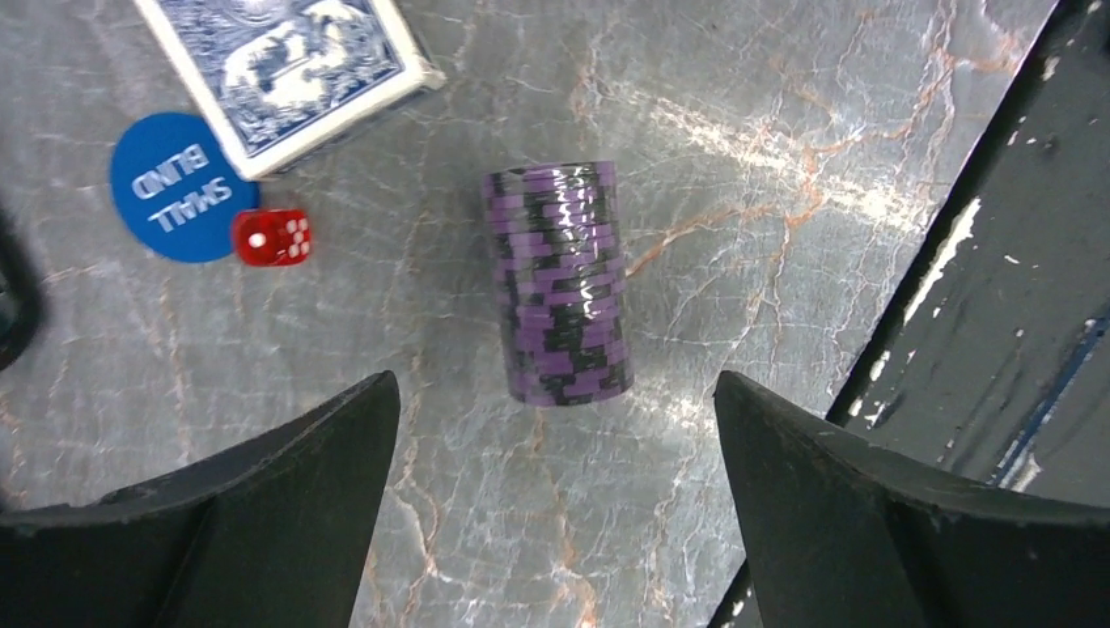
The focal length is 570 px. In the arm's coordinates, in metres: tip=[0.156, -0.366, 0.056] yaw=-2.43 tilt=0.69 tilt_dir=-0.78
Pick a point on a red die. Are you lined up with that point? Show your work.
Red die: at (271, 234)
Going straight down, the gripper lands at: (559, 374)
Offset right in the picture ≈ -0.090 m
Offset up in the picture ≈ 0.038 m
Picture right, in the arm's axes = (cos(yaw), sin(yaw)) = (cos(-2.43), sin(-2.43)) = (-0.757, -0.653)
Picture up, in the arm's axes = (-sin(yaw), cos(yaw)) = (0.653, -0.757)
Move = offset right × picture right + offset up × picture up = -0.090 × (-0.757, -0.653) + 0.038 × (0.653, -0.757) = (0.093, 0.030) m
Goal = tip + move = (0.156, -0.366) + (0.093, 0.030) = (0.249, -0.336) m
Length of the move = √(0.093² + 0.030²) = 0.098 m
Lined up (within 0.02 m)? 0.098 ≥ 0.02, so no
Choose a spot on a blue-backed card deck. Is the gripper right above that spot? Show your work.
Blue-backed card deck: at (295, 66)
Going straight down, the gripper lands at: (559, 374)
Offset right in the picture ≈ -0.076 m
Offset up in the picture ≈ 0.087 m
Picture right, in the arm's axes = (cos(yaw), sin(yaw)) = (cos(-2.43), sin(-2.43)) = (-0.757, -0.653)
Picture up, in the arm's axes = (-sin(yaw), cos(yaw)) = (0.653, -0.757)
Move = offset right × picture right + offset up × picture up = -0.076 × (-0.757, -0.653) + 0.087 × (0.653, -0.757) = (0.114, -0.016) m
Goal = tip + move = (0.156, -0.366) + (0.114, -0.016) = (0.270, -0.382) m
Length of the move = √(0.114² + (-0.016)²) = 0.115 m
Lined up (within 0.02 m)? 0.115 ≥ 0.02, so no
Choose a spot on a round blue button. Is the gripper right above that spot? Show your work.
Round blue button: at (182, 192)
Going straight down, the gripper lands at: (559, 374)
Offset right in the picture ≈ -0.126 m
Offset up in the picture ≈ 0.052 m
Picture right, in the arm's axes = (cos(yaw), sin(yaw)) = (cos(-2.43), sin(-2.43)) = (-0.757, -0.653)
Picture up, in the arm's axes = (-sin(yaw), cos(yaw)) = (0.653, -0.757)
Move = offset right × picture right + offset up × picture up = -0.126 × (-0.757, -0.653) + 0.052 × (0.653, -0.757) = (0.129, 0.043) m
Goal = tip + move = (0.156, -0.366) + (0.129, 0.043) = (0.285, -0.323) m
Length of the move = √(0.129² + 0.043²) = 0.136 m
Lined up (within 0.02 m)? 0.136 ≥ 0.02, so no
